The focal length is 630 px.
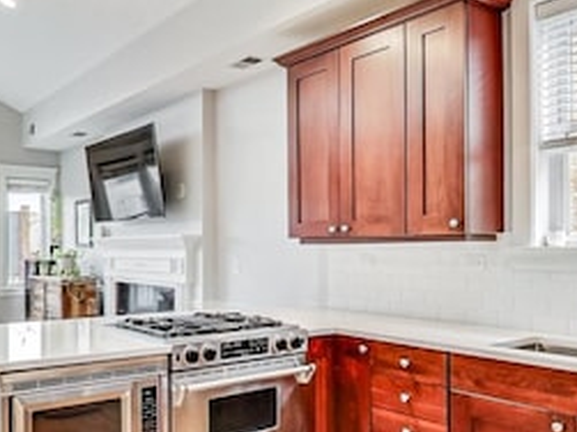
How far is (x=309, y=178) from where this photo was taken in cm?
375

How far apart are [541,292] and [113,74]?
395 cm

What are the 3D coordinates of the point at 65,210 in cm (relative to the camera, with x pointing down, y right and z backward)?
(-8, -301, -797)

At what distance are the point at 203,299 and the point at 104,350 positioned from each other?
2866mm

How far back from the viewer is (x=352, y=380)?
319cm

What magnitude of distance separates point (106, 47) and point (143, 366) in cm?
382

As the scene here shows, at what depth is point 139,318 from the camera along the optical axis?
10.6 feet

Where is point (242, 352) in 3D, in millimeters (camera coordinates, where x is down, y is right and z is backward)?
(618, -227, -2816)

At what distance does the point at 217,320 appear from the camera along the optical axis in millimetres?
3165

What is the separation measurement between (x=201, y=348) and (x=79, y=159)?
570cm

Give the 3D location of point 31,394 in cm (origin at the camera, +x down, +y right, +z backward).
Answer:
(64, -93, -210)

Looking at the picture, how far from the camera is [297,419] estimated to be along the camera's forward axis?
3.06 metres

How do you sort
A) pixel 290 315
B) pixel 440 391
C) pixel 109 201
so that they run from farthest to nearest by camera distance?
1. pixel 109 201
2. pixel 290 315
3. pixel 440 391

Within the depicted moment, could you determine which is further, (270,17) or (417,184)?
(270,17)

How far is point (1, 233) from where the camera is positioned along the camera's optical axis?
7534 mm

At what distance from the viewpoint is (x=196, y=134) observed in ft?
17.2

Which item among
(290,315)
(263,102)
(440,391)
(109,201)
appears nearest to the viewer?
(440,391)

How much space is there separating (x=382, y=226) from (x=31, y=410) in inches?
76.1

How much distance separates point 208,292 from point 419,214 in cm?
252

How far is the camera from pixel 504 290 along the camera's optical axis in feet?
10.8

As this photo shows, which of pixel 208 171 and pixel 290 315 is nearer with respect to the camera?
pixel 290 315

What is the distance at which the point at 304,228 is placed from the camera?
377 cm

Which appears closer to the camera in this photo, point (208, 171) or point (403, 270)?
point (403, 270)
